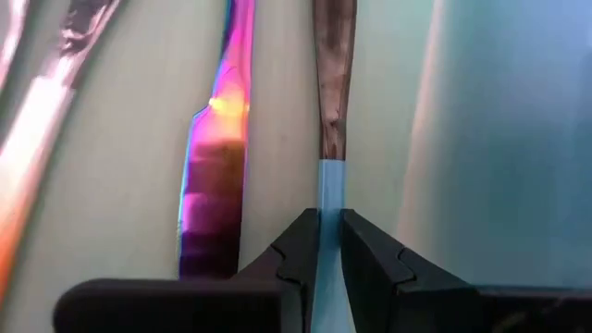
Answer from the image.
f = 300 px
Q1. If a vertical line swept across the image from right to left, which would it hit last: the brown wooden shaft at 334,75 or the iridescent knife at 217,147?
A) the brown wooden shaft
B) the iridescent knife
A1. B

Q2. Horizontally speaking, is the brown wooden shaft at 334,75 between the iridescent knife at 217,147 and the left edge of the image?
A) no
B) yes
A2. A

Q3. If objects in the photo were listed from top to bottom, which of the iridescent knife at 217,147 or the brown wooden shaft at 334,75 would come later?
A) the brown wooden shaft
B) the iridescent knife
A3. B

